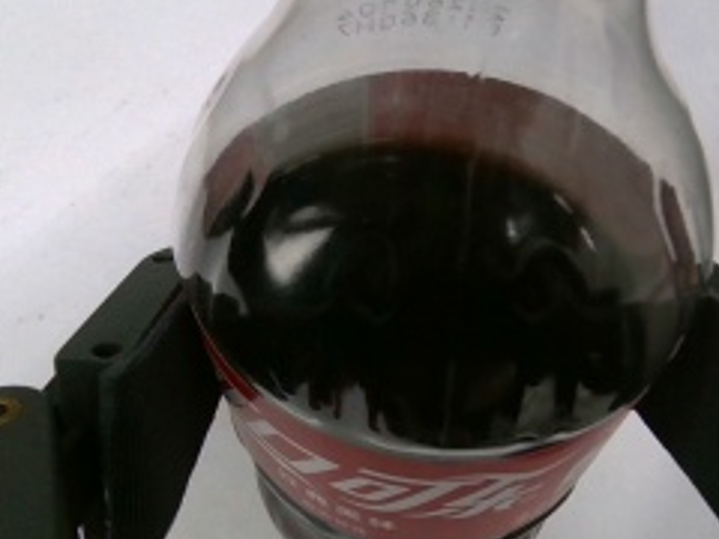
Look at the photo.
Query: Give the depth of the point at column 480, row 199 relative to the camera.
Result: The point at column 480, row 199 sits about 6.6 centimeters away.
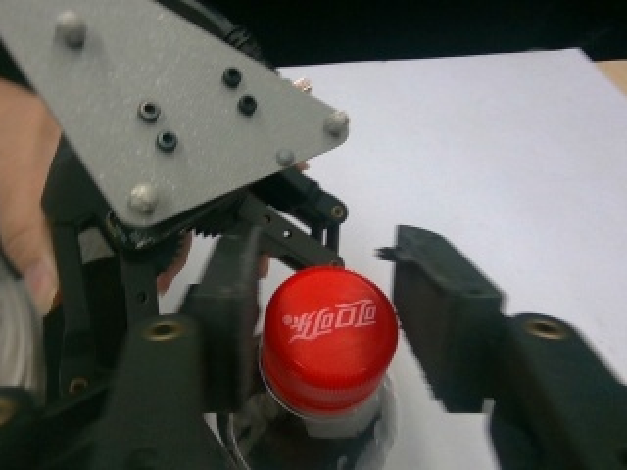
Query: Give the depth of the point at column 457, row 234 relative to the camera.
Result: The point at column 457, row 234 sits about 34.8 centimeters away.
